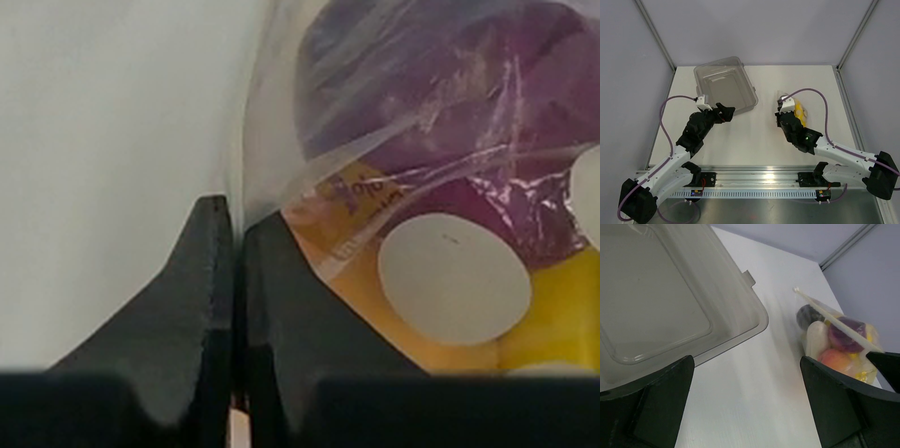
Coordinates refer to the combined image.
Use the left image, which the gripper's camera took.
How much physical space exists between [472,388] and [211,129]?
12.64 inches

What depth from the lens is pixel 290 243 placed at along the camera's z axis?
0.402ft

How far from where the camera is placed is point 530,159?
16.7 centimetres

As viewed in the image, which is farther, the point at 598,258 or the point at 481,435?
the point at 598,258

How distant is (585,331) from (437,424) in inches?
5.48

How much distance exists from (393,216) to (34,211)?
8.13 inches

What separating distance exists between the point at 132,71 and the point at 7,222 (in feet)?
0.255

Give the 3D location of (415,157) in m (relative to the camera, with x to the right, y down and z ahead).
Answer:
(0.021, -0.013, 0.165)

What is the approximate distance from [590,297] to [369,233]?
4.2 centimetres

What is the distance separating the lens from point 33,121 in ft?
1.118

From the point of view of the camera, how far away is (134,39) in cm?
35.6

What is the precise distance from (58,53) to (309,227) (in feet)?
0.748

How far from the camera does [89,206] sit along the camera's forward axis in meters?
0.334

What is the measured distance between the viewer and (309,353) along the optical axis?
0.282 ft

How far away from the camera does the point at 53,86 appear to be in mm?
346

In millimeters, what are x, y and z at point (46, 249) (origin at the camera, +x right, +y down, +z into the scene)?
(-94, 9, 328)

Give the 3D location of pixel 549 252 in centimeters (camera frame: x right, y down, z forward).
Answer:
(4.5, 0.5, 16.6)

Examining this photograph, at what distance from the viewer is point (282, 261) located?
114 mm

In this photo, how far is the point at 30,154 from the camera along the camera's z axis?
1.105 ft
